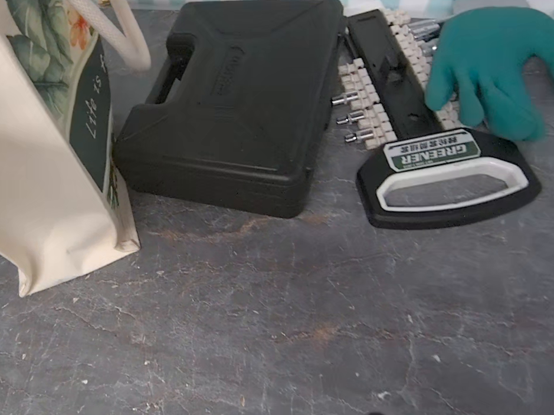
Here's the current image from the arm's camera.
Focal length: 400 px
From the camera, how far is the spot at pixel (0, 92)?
The depth is 22.1 cm.
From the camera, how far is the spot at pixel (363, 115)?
The depth is 44.4 cm.
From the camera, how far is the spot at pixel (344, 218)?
The depth is 39.4 cm.
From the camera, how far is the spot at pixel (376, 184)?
The depth is 39.4 cm.
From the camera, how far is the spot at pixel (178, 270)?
The depth is 36.8 cm.
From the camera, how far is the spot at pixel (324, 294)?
The depth is 35.6 cm.
